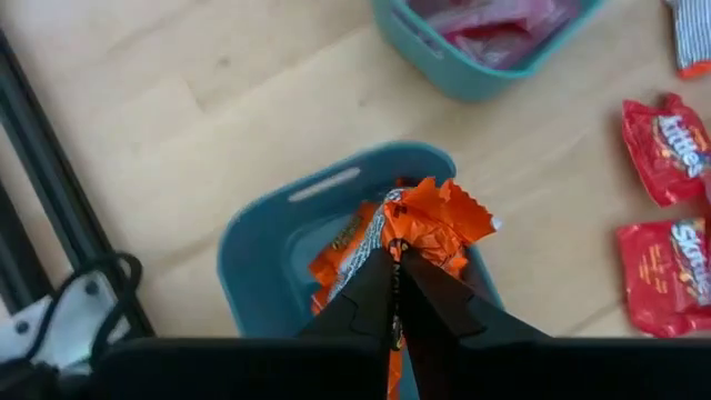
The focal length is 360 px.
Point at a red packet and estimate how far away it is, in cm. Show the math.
Position in the image: (664, 135)
Edge pixels: (654, 108), (690, 198)
Size in the image = √((690 - 654)² + (198 - 108)²) = 97 px
True size ≈ 7.0 cm
Distance from the camera = focal length × true size / size in the image = 360 × 7.0 / 97 = 26.0 cm
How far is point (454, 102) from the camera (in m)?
0.282
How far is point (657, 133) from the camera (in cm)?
26.2
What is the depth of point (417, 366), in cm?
8.1
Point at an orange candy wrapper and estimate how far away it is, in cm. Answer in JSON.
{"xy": [430, 216], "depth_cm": 10.4}
